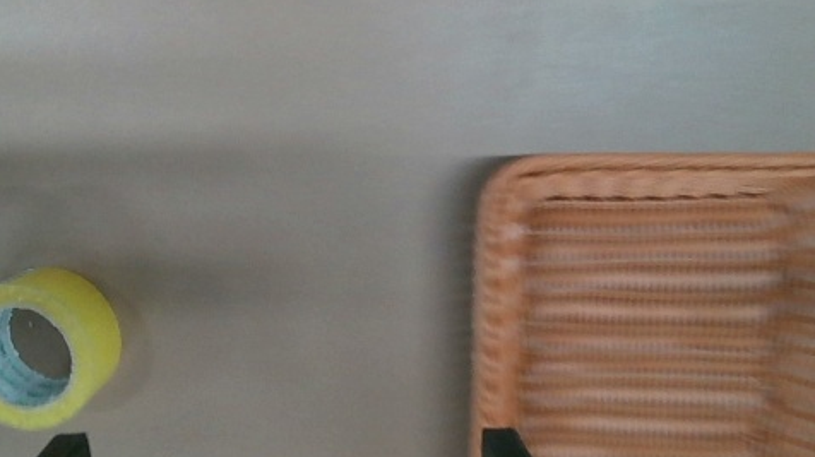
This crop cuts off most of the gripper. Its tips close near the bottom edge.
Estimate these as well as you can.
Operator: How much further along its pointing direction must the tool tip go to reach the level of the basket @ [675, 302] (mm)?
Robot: Around 289 mm
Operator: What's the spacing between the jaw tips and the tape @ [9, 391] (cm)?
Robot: Around 38.8 cm
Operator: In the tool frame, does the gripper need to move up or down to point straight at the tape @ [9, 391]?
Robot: Down
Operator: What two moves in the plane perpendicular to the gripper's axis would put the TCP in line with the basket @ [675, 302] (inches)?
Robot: 10.0 in right / 1.7 in down
